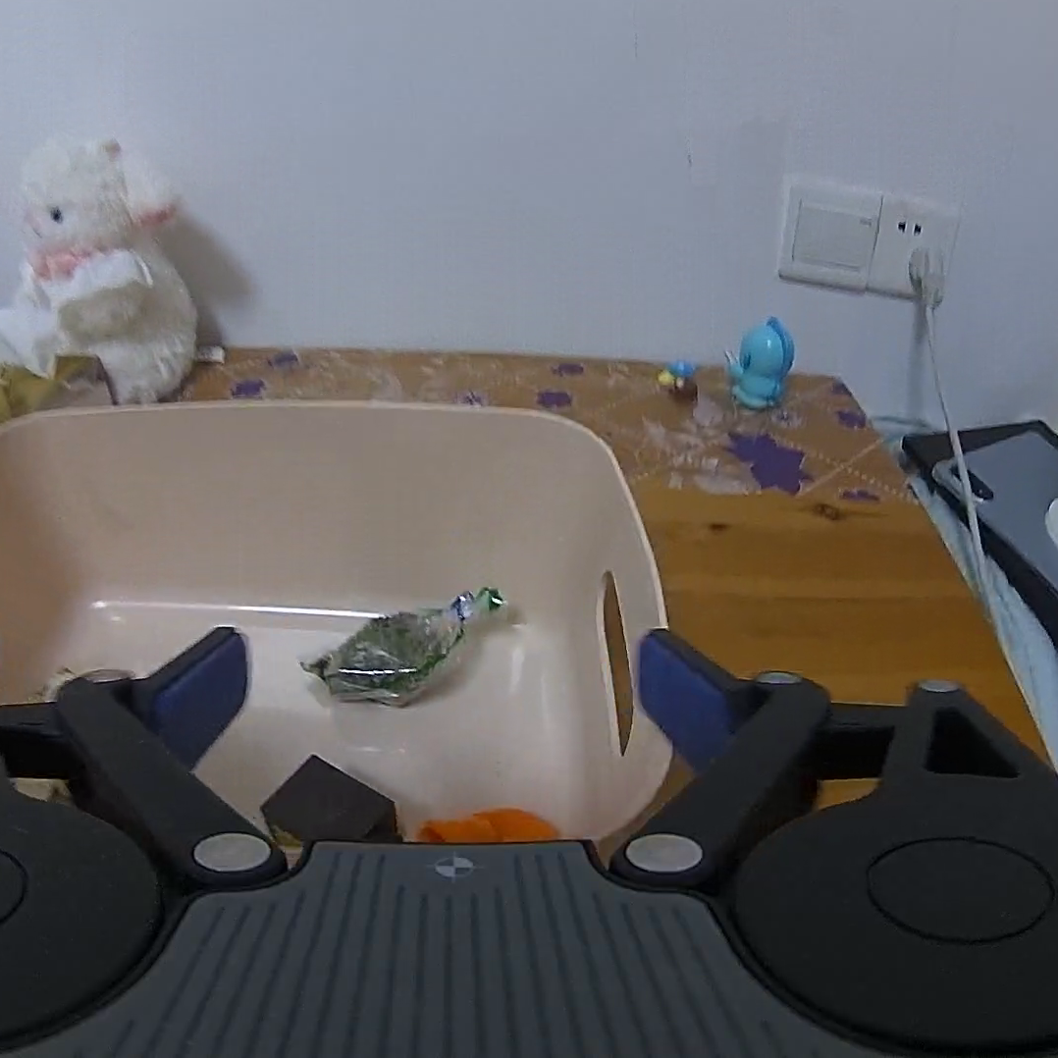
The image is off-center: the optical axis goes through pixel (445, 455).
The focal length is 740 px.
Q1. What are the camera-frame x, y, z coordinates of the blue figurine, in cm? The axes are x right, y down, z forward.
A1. [24.2, -8.5, 54.5]

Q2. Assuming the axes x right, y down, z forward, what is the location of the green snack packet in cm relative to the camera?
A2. [-2.4, 8.1, 32.4]

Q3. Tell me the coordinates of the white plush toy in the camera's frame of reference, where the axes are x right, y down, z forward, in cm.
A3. [-27.1, -15.4, 51.0]

